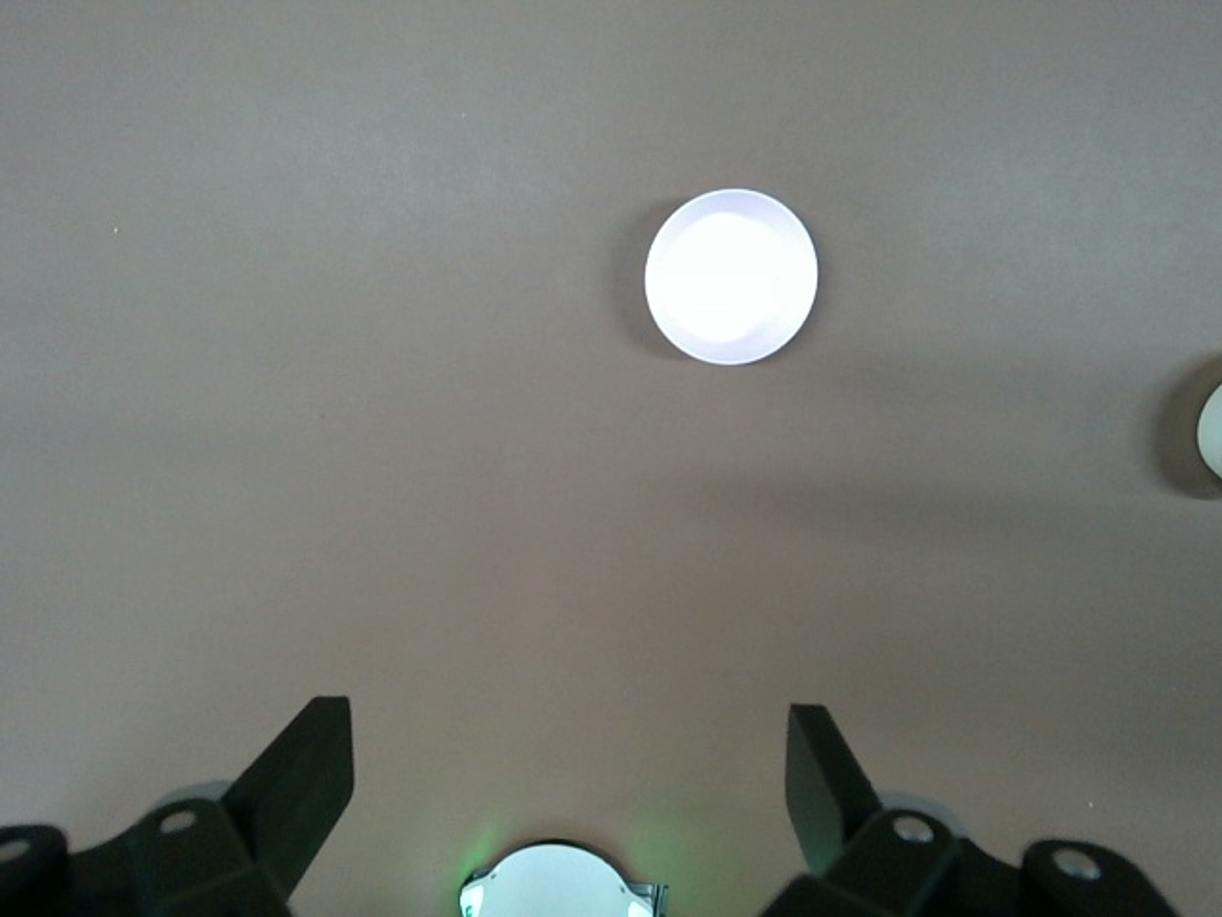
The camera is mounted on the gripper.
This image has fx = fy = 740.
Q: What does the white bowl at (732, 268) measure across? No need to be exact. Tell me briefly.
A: About 125 millimetres.
